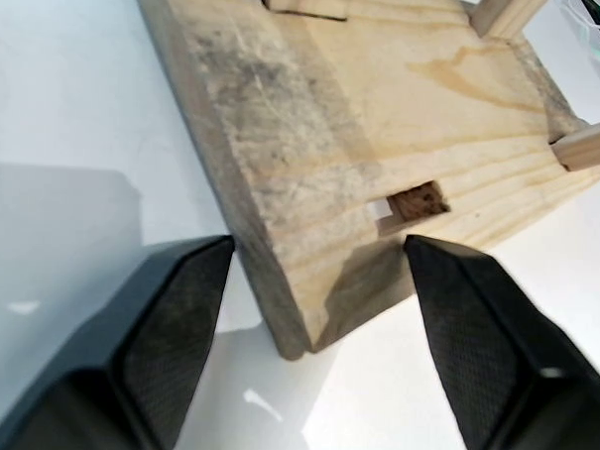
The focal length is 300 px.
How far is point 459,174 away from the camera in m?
0.13

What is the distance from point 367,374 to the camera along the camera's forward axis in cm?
11.1

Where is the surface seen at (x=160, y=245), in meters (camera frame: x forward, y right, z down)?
(0.097, -0.044, 0.007)

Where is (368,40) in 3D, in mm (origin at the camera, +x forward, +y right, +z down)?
(129, 29, -78)

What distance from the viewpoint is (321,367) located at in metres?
0.11

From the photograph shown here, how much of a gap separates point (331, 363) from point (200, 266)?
6.4 centimetres

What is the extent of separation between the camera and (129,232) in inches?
3.73

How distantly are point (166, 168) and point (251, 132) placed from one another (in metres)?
0.04

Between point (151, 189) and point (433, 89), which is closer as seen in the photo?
point (151, 189)

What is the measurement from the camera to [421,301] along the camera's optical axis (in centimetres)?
8.6

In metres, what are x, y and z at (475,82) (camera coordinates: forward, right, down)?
(0.161, 0.094, -0.076)

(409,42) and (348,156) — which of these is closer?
(348,156)

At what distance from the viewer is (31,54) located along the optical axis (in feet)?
0.33

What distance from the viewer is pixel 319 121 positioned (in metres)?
0.10

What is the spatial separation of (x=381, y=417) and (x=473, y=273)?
0.07 meters

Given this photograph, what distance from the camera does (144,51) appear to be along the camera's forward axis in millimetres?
117

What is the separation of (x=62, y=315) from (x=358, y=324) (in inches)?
3.20

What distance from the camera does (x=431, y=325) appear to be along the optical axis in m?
0.08

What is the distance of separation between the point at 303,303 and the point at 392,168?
0.200 ft

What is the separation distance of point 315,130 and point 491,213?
0.09 m
